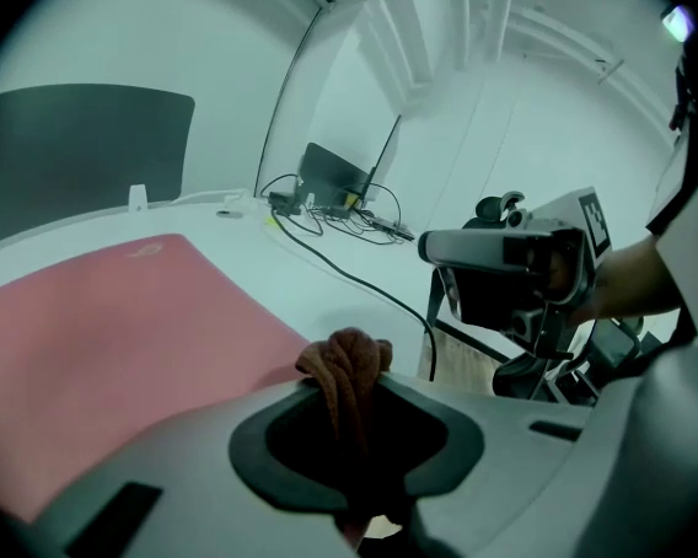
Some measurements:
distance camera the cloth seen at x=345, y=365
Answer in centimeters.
9.9 cm

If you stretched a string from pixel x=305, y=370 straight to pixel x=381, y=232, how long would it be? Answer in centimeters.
73.7 cm

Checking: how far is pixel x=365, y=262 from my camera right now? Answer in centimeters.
41.0 cm

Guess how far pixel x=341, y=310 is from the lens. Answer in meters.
0.227 m

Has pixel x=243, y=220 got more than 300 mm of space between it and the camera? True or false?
True

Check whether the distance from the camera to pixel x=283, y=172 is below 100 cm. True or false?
True

